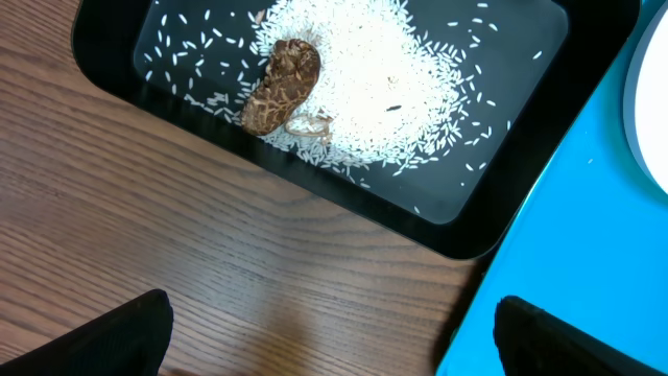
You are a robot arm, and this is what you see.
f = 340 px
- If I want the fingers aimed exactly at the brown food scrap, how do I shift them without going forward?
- Left by 3.3 centimetres / up by 3.9 centimetres
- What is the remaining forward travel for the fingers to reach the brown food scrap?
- 13.5 centimetres
